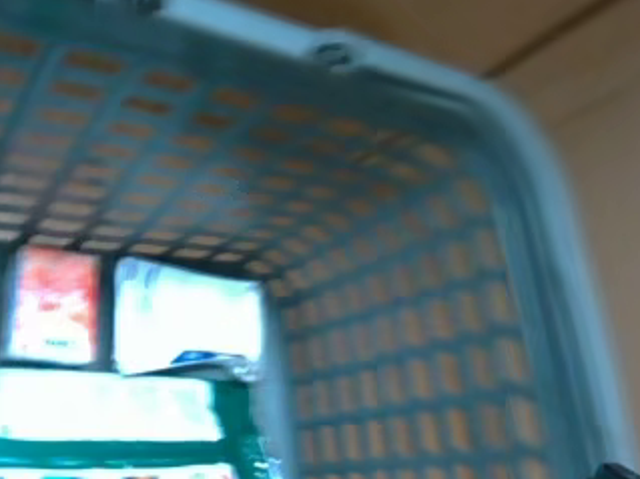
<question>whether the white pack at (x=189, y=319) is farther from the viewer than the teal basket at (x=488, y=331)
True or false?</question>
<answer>true</answer>
